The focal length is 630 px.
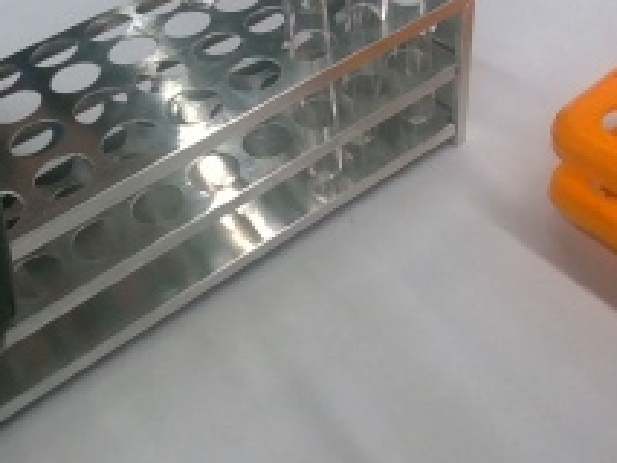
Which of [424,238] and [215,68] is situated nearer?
[215,68]

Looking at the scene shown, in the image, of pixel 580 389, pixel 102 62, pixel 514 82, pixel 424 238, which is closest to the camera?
pixel 580 389

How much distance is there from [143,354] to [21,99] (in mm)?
101

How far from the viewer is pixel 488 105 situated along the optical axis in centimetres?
29.2

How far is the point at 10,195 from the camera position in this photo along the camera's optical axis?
0.18 metres

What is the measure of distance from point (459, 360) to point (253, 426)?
7.0cm

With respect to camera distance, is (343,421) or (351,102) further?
(351,102)

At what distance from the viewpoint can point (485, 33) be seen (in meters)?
0.33

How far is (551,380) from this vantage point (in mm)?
204

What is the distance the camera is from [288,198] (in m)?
0.24

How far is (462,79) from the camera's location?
252 mm

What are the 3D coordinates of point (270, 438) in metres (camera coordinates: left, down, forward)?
(0.012, 0.065, 0.202)

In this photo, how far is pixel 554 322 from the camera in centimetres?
21.7

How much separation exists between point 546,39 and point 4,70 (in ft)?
0.84

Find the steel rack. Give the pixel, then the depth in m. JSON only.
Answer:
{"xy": [99, 137], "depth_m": 0.196}

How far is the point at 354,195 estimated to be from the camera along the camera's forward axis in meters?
0.26

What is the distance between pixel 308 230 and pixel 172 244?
6.5cm

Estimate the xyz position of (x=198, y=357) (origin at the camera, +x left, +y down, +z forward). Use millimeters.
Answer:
(39, 44, 224)
